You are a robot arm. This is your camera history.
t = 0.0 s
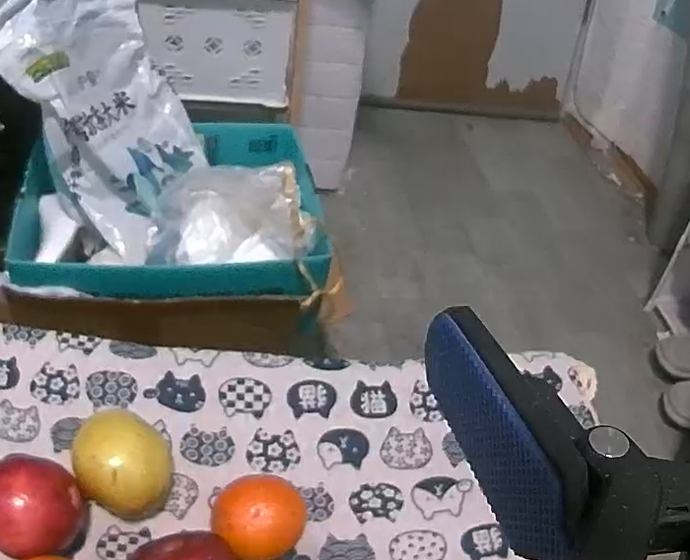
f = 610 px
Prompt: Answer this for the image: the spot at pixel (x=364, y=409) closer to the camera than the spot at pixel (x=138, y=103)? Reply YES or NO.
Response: YES

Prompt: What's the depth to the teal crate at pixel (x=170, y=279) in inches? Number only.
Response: 23.8

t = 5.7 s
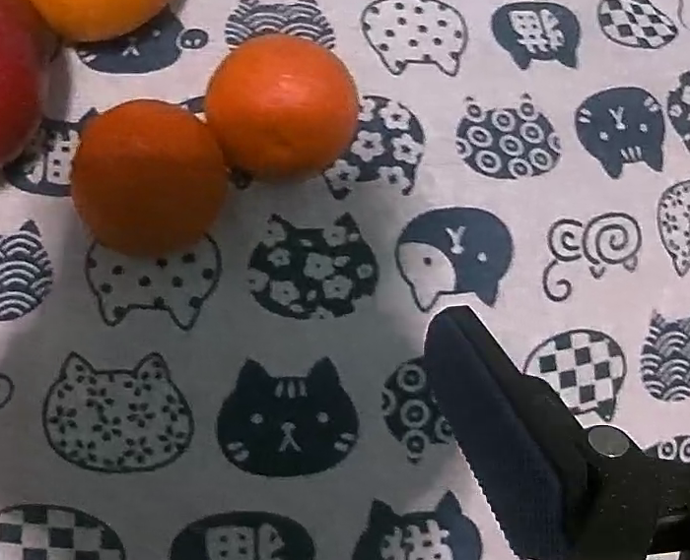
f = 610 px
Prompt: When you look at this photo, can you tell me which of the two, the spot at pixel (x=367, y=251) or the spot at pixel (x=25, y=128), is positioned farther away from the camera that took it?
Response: spot at pixel (x=367, y=251)

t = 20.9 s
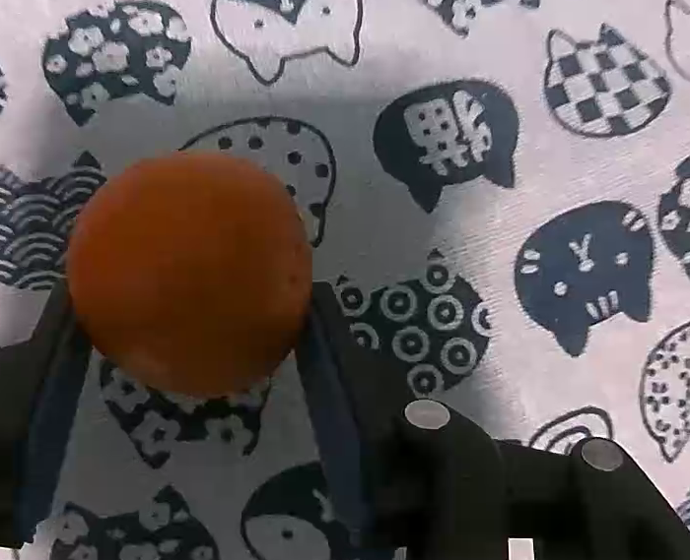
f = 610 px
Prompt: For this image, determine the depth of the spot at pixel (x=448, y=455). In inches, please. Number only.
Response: 3.0

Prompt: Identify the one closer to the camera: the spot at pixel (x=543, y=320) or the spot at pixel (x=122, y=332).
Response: spot at pixel (x=122, y=332)

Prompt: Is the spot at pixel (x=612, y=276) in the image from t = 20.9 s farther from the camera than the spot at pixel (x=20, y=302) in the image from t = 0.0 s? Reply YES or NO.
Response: NO

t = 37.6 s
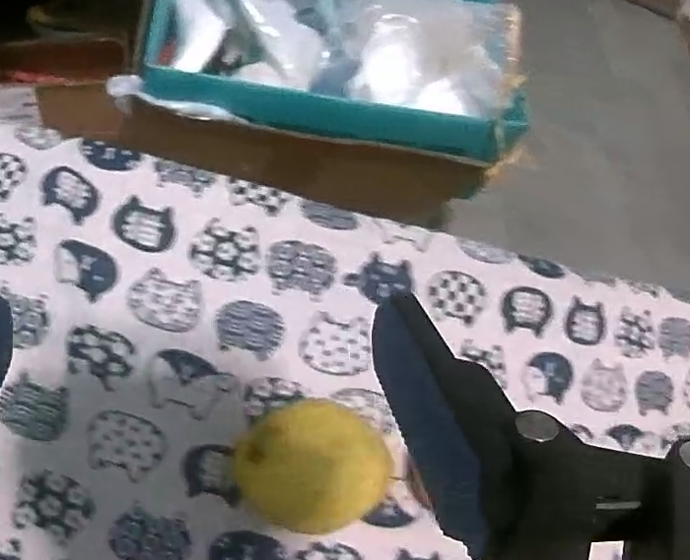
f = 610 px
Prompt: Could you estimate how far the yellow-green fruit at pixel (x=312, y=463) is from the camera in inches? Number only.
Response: 10.9

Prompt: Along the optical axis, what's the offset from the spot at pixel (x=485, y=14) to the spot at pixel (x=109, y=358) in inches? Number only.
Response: -5.6

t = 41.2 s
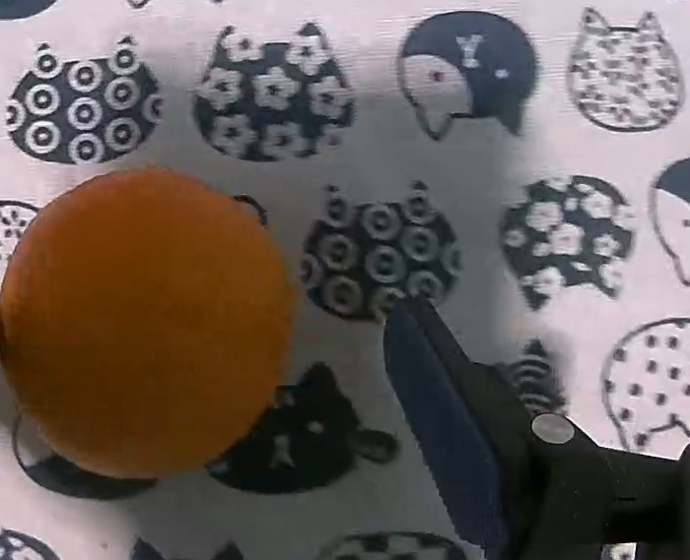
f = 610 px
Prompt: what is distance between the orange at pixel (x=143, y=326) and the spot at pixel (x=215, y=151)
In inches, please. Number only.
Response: 2.3

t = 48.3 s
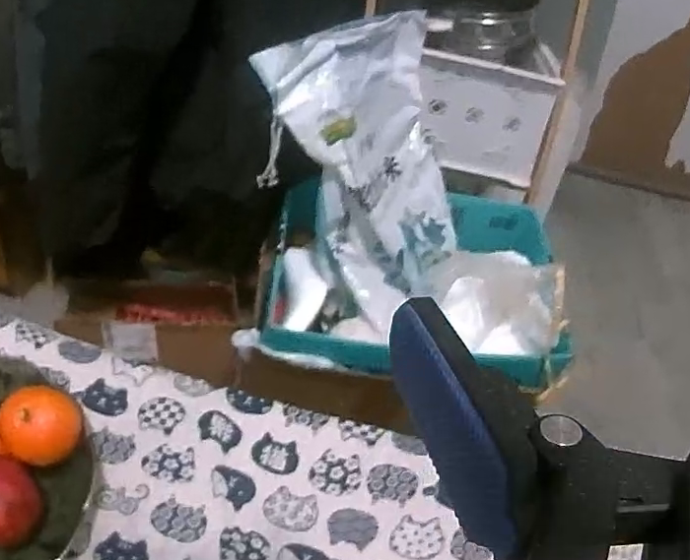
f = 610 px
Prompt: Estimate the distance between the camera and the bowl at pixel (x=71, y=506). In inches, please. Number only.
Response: 15.4

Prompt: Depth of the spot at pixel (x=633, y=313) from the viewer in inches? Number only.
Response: 51.3

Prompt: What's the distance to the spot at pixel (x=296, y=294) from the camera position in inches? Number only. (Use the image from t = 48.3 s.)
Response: 27.6

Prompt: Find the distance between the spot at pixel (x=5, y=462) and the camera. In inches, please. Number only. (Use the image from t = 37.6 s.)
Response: 10.4

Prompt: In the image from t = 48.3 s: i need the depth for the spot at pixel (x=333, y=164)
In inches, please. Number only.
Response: 23.8

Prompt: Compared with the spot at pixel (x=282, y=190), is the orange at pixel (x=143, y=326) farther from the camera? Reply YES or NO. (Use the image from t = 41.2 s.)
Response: NO

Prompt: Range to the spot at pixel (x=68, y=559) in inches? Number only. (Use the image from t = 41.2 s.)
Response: 5.4

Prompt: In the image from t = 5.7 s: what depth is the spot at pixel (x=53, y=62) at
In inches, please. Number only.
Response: 7.3

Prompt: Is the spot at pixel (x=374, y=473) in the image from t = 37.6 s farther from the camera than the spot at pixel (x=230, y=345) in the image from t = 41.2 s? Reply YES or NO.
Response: YES

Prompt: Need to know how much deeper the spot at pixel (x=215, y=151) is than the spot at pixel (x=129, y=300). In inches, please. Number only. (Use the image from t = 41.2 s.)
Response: 1.6

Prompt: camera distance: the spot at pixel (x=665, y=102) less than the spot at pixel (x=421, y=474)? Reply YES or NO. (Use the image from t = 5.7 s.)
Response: NO

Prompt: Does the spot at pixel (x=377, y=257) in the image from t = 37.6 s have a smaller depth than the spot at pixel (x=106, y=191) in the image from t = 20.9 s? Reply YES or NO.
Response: NO

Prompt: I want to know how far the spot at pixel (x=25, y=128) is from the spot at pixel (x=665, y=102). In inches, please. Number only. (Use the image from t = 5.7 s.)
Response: 9.2

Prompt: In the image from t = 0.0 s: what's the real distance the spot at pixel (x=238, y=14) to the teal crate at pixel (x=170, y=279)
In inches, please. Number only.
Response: 14.6

